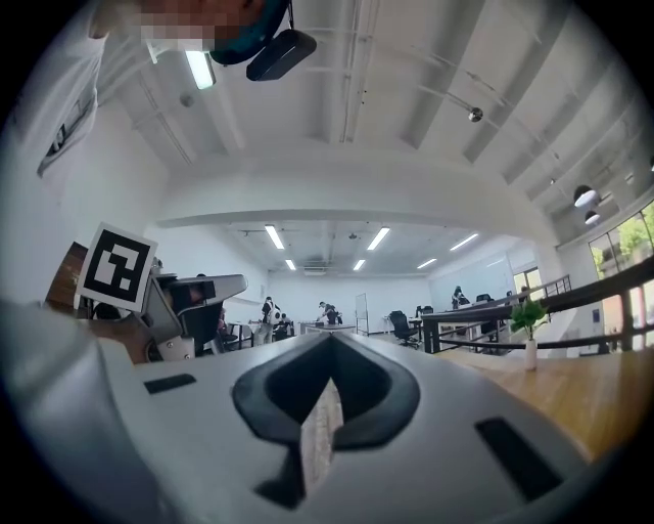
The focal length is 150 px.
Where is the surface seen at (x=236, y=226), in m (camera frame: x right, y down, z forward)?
(-2.388, -0.836, 3.556)

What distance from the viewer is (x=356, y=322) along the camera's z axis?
5.68 m

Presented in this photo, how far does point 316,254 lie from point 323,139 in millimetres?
4238

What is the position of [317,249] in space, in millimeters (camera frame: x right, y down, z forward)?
(-457, -367, 5520)

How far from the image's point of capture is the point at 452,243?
5.03 meters

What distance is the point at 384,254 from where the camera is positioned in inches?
232.71

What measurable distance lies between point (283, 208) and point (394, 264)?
19.330 ft

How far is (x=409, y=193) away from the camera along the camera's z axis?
1713 mm

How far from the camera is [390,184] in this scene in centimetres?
173.5

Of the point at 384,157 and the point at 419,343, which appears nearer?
the point at 384,157

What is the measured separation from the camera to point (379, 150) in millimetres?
1930

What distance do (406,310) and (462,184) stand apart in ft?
17.42

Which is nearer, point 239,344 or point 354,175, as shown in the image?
point 354,175

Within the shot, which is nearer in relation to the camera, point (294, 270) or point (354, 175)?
point (354, 175)

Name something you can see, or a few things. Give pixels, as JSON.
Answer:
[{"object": "white vase", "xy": [530, 355]}]

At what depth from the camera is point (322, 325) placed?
3655 mm

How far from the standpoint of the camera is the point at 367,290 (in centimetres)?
607.4

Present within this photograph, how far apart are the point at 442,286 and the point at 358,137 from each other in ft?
19.92
